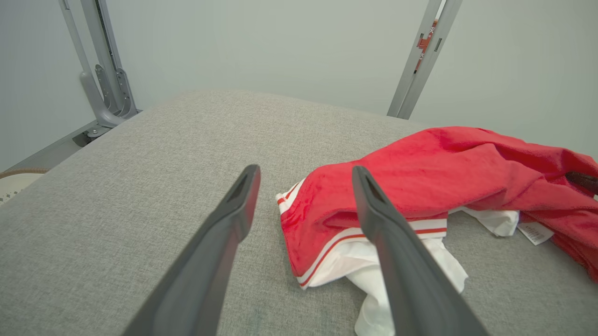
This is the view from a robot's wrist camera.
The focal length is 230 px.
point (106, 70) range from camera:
804 millimetres
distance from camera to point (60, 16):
602 millimetres
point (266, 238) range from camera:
199 millimetres
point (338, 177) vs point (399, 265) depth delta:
152 millimetres
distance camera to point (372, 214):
79 millimetres
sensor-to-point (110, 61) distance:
793 millimetres
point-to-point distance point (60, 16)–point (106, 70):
220 millimetres
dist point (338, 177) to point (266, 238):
85 millimetres
